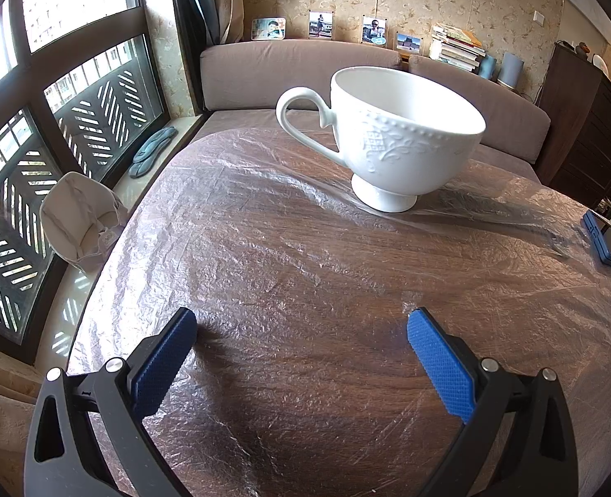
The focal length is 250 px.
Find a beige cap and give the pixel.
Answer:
[79, 222]

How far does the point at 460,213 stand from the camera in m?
0.151

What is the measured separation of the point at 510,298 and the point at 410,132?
117mm

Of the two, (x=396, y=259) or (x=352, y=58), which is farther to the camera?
(x=352, y=58)

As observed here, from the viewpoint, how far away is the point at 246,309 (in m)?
0.115

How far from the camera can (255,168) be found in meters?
0.171

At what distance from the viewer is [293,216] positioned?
14.6cm

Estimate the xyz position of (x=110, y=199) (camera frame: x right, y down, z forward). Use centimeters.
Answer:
(-66.7, -16.5, 67.0)

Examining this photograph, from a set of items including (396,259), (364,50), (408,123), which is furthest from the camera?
(364,50)

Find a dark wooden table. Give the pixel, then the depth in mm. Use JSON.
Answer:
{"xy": [304, 387], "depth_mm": 96}

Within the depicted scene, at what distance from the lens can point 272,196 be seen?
15.6cm

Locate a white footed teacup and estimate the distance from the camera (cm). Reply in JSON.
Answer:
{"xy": [390, 139], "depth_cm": 9.2}

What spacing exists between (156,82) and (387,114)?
1.401m

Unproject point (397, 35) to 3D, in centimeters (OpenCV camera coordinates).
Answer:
(48.3, -109.2, 89.4)

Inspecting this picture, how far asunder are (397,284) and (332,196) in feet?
0.223

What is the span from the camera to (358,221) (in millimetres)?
145

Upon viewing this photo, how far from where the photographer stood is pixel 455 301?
0.382 ft

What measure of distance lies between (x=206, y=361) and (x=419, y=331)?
0.310 ft

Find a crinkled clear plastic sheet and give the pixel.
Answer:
(262, 242)

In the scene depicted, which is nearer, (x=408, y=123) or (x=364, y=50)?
(x=408, y=123)

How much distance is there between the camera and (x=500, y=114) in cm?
87.4
